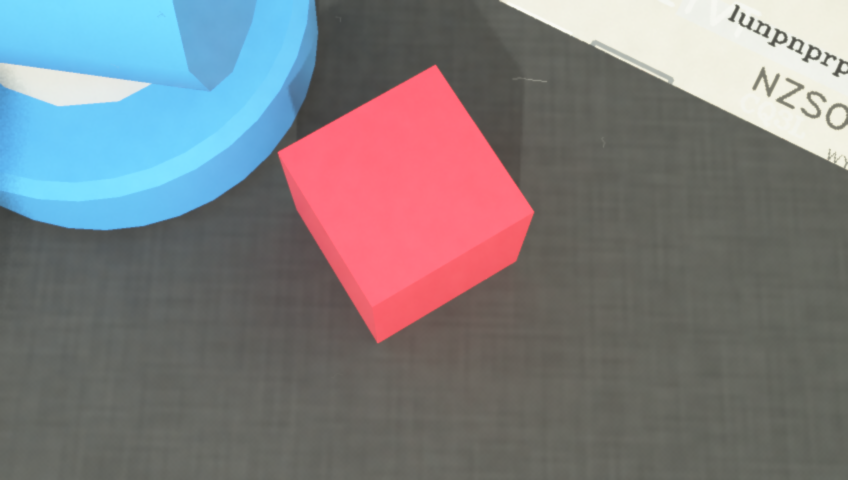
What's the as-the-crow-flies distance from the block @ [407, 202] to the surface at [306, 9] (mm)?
73mm

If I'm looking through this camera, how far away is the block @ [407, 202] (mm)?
273mm

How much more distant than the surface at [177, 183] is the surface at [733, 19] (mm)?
46mm

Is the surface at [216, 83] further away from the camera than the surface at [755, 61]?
Nope

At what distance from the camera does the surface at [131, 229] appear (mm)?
320mm

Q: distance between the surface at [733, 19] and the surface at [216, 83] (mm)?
176mm

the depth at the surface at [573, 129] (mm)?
331mm

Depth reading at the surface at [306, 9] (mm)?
306mm

